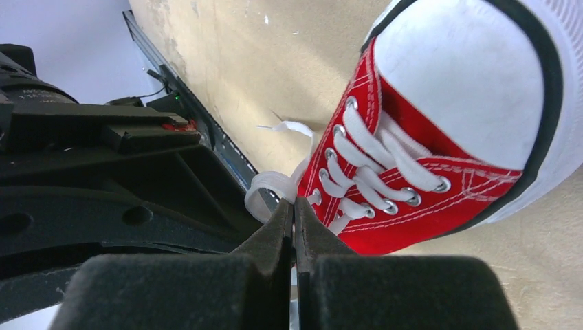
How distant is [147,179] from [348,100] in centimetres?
9.5

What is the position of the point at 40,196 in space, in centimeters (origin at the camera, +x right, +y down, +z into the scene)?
(-7.2, 0.7, 8.3)

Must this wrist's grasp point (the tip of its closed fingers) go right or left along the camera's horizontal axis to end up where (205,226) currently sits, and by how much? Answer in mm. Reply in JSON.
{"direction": "left", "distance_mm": 36}

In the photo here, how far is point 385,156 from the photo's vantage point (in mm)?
128

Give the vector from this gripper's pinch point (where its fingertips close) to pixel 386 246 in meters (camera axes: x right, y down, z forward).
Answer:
(0.050, 0.027, 0.013)

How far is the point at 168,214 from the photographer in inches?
4.44

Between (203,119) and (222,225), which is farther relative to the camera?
(203,119)

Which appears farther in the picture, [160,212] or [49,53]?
[49,53]

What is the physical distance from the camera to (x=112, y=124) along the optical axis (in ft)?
0.407

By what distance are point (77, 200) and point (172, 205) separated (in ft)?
0.139

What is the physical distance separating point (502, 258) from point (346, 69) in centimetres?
13.9

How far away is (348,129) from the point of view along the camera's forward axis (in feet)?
0.434

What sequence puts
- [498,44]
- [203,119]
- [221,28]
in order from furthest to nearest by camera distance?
[203,119]
[221,28]
[498,44]

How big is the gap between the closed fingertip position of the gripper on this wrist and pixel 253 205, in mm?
21

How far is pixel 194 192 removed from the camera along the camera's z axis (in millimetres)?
139

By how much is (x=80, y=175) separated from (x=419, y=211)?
0.433ft

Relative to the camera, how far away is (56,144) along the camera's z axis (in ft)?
0.361

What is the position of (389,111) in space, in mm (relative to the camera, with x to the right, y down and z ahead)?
(36, -23, 116)

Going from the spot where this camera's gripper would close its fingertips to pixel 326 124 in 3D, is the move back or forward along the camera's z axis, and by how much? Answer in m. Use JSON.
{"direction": "forward", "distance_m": 0.082}

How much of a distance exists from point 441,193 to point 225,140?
40.5 cm

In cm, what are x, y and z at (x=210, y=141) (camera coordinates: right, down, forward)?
(-15.2, -5.1, 52.2)

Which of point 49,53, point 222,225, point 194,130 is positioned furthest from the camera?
point 49,53

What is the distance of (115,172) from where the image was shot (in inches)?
4.50

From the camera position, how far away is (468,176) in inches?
4.03

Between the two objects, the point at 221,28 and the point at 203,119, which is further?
the point at 203,119

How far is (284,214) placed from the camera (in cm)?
11.4

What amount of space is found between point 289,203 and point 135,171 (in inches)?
2.59
